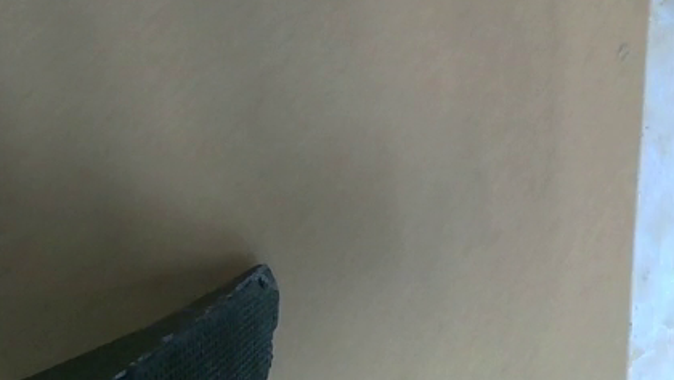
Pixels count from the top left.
Q: Guess how far the surface at column 281, row 90 is from the lens. Report lengths in cm. Tell me briefly.
A: 15.6 cm or so.
Q: distance from the surface at column 530, row 323 to the surface at column 357, row 262? Report lengths in cm. Tell me briefly.
A: They're about 7.4 cm apart.
Q: From where this photo was taken, how far away is the surface at column 382, row 36? Report lengths in cm. Tell me briefly.
A: Close to 16.9 cm.
Q: Calculate the distance from the surface at column 572, row 303 to the surface at column 493, row 220. Report lengths in cm. Tell me briefly.
A: Just about 5.3 cm.
Q: Say how much deeper the surface at column 530, row 323 sits than the surface at column 357, row 262. Report lengths in cm. Tell me briefly.
A: The surface at column 530, row 323 is 4.1 cm farther back.
Q: Along the viewing direction, how far away is the surface at column 458, row 0? Report lengths in cm. Tell me briefly.
A: The surface at column 458, row 0 sits about 18.1 cm away.
Q: Work out how far the surface at column 493, row 220 is from the camera's viewpoint. Report lengths in cm. Tell me briefly.
A: 19.9 cm from the camera.
